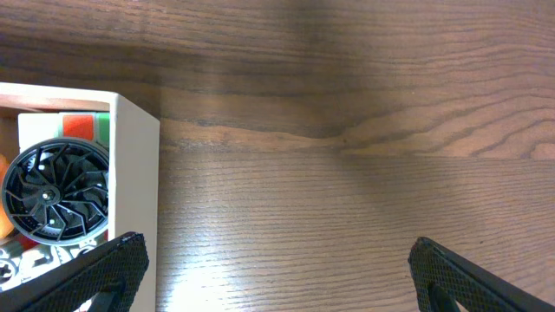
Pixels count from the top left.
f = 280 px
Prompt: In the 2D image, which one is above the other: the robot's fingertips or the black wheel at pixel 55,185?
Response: the black wheel at pixel 55,185

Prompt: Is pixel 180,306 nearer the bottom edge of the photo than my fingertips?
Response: yes

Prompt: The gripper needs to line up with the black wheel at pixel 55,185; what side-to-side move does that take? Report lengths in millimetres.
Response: 103 millimetres to the left

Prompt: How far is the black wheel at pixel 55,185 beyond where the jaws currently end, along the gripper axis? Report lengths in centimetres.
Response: 4.0 centimetres

